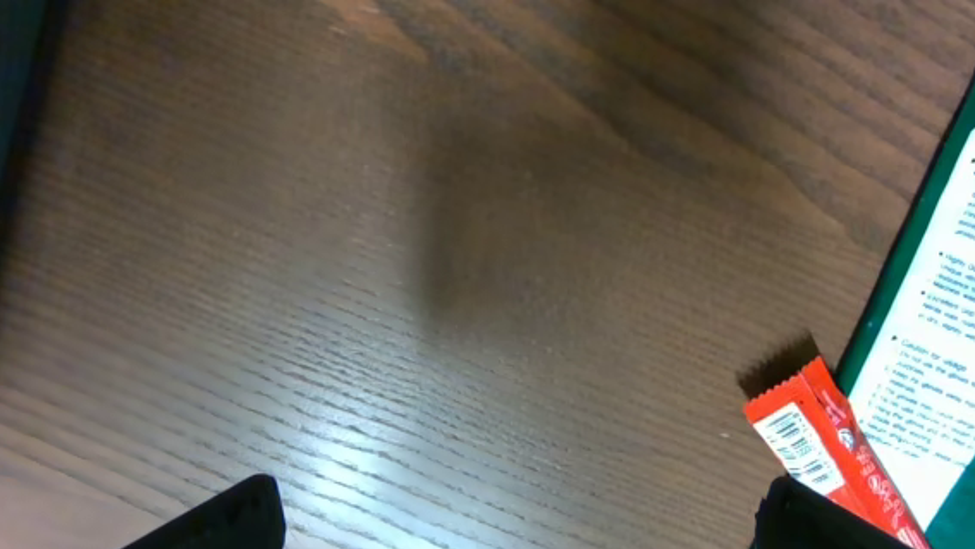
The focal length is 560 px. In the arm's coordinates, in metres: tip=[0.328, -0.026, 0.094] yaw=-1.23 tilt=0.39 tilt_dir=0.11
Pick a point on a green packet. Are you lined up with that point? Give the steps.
Green packet: at (950, 372)
Spot straight below the gripper: (487, 383)
Gap right in the picture ~ 0.161 m
Gap up in the picture ~ 0.006 m
Picture right, in the arm's axes = (cos(yaw), sin(yaw)) = (cos(-1.23), sin(-1.23)) = (0.334, -0.942)
Picture up, in the arm's axes = (-sin(yaw), cos(yaw)) = (0.942, 0.334)
Move = gap right * picture right + gap up * picture up = 0.161 * (0.334, -0.942) + 0.006 * (0.942, 0.334) = (0.059, -0.150) m
Goal = tip + move = (0.328, -0.026) + (0.059, -0.150) = (0.387, -0.176) m
Length of the move = sqrt(0.059**2 + (-0.150)**2) = 0.161 m
Lined up (within 0.02 m)? 0.161 >= 0.02, so no
